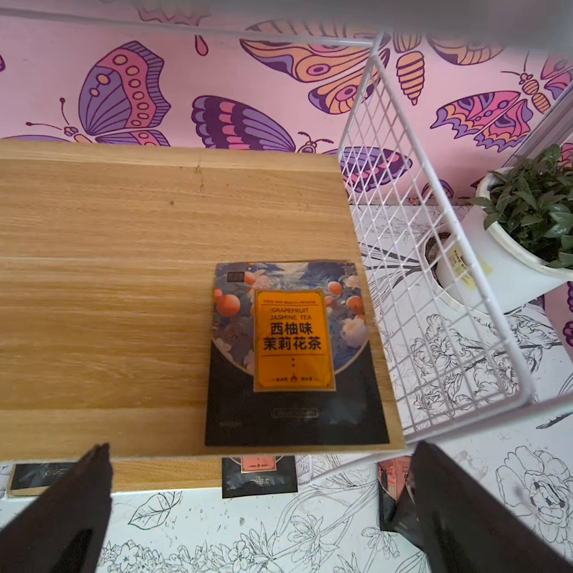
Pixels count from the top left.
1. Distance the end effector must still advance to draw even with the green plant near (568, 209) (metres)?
0.280 metres
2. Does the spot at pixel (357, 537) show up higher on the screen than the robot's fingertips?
no
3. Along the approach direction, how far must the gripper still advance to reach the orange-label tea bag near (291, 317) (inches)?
3.1 inches
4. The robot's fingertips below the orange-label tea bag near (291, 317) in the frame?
yes
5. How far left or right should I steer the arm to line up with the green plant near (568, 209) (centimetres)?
32.4 centimetres right
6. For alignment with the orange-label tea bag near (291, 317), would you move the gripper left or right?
right
